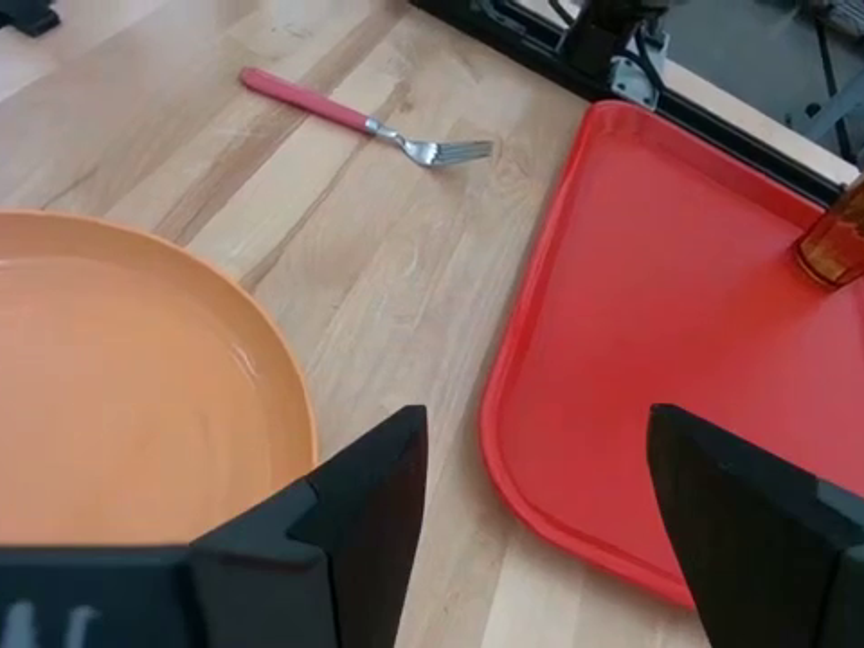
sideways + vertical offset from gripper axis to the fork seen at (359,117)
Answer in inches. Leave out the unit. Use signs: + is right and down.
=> -4.0, -2.0
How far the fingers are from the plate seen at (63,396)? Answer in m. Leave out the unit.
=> 0.252
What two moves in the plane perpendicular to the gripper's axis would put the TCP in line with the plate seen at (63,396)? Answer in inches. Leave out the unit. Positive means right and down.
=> -7.9, 2.6
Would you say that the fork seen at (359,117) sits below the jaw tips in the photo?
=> no
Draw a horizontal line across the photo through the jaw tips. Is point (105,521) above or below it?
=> below
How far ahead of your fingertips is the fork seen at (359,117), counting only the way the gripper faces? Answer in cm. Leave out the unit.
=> 36.2
